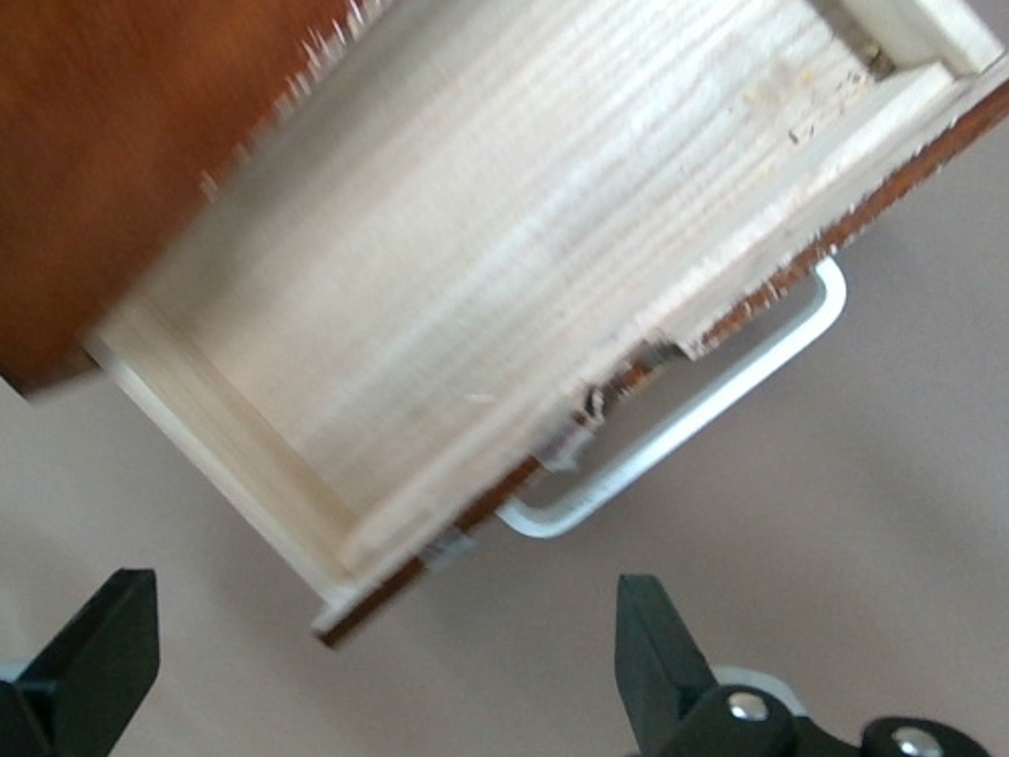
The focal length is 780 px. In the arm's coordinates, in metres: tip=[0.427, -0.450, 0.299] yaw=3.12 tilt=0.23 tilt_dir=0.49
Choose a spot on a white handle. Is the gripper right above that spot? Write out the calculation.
White handle: pixel (554, 520)
Going straight down, the gripper lands at: (499, 353)
Error right in the image ≈ 0.026 m
Error up in the image ≈ -0.063 m
Image right, in the arm's axes = (cos(yaw), sin(yaw)) = (cos(3.12), sin(3.12)) = (-1.000, 0.022)
Image up, in the arm's axes = (-sin(yaw), cos(yaw)) = (-0.022, -1.000)
Move = error right * image right + error up * image up = 0.026 * (-1.000, 0.022) + (-0.063) * (-0.022, -1.000) = (-0.025, 0.064) m
Goal = tip + move = (0.427, -0.450) + (-0.025, 0.064) = (0.402, -0.386) m
Length of the move = sqrt((-0.025)^2 + 0.064^2) = 0.069 m
Lined up (within 0.02 m)? 0.069 >= 0.02, so no
